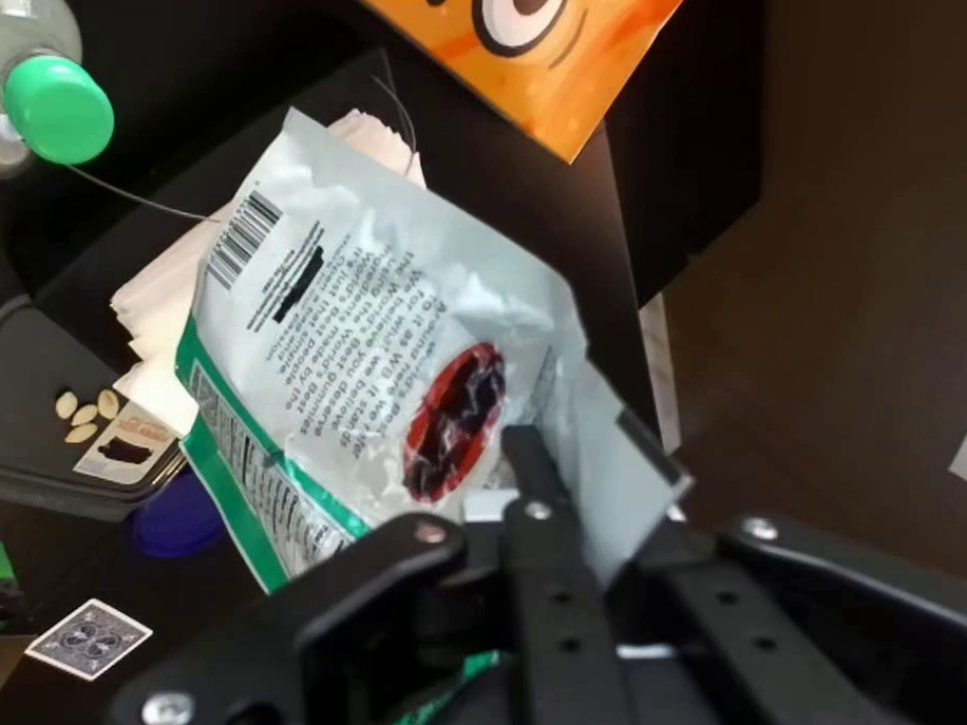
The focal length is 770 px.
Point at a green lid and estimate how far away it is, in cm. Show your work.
Position in the image: (57, 103)
Opposite edges: (23, 138), (92, 79)
Span in the image = sqrt((92 - 23)^2 + (138 - 79)^2) = 91 px
True span ≈ 2.5 cm
Depth = focal length * true span / span in the image = 770 * 2.5 / 91 = 21.2 cm
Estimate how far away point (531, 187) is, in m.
0.573
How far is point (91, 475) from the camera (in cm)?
51.6
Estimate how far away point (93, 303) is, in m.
0.401
